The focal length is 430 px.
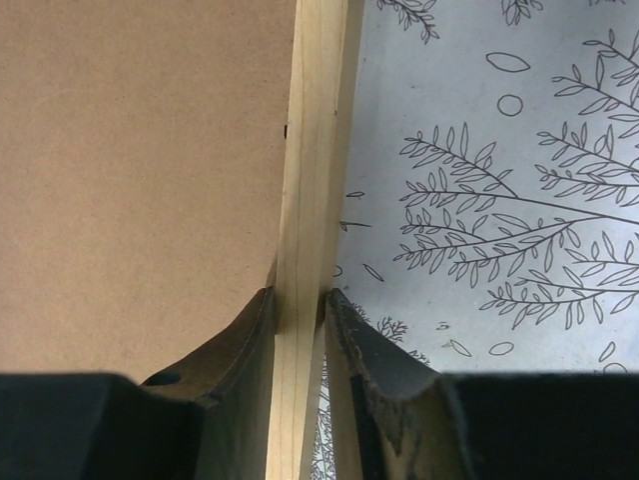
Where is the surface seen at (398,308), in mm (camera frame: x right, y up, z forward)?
(26, -23, 145)

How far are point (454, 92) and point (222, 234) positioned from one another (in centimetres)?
9.1

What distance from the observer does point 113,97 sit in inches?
6.14

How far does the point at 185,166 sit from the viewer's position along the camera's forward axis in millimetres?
156

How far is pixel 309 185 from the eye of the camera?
0.139m

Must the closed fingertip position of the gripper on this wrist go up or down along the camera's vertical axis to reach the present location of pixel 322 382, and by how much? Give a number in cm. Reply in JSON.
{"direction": "down", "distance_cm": 3.2}

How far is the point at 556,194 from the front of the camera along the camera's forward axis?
121 millimetres

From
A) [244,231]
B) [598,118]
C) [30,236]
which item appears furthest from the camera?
[30,236]

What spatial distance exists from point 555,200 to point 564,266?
0.019 metres

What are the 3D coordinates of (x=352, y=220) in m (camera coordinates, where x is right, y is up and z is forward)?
(0.011, 0.006, 0.144)

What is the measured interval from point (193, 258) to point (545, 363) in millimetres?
125

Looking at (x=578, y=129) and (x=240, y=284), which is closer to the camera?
(x=578, y=129)

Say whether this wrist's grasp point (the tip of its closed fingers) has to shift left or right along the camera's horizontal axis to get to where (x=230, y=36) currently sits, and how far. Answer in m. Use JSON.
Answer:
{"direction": "left", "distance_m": 0.022}

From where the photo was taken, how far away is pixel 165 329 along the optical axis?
0.572 ft

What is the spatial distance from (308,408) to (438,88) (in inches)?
4.54

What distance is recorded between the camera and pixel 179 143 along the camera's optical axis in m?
0.154

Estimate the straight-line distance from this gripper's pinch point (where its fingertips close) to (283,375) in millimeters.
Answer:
29

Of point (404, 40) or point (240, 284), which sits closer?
point (404, 40)

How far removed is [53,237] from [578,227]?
0.647 feet

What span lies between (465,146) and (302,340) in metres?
0.081

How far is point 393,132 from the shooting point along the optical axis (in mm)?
133

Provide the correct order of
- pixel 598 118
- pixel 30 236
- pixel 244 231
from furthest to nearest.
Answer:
1. pixel 30 236
2. pixel 244 231
3. pixel 598 118

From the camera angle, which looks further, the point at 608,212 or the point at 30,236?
the point at 30,236

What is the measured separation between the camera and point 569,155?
118 millimetres

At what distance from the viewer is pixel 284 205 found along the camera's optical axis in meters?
0.143

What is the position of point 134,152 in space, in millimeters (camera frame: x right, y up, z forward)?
(-70, 33, 160)

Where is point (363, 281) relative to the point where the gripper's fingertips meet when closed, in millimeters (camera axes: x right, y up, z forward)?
(22, 6, -2)
